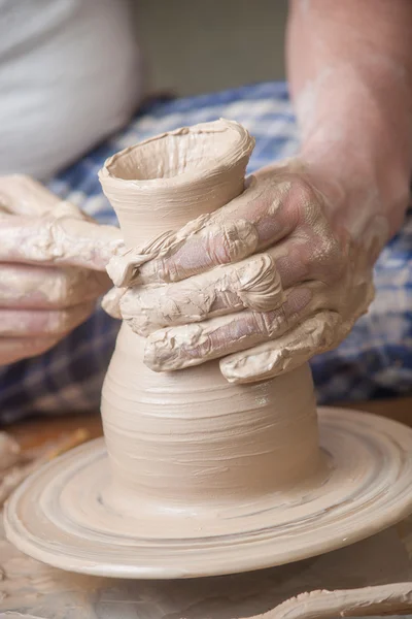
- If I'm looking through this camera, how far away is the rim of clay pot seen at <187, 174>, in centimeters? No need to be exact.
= 73
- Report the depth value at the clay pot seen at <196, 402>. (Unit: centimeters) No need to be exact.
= 76
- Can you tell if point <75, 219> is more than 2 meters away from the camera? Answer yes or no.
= No
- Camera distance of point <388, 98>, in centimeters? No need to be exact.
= 100
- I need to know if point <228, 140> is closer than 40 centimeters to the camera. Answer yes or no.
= No
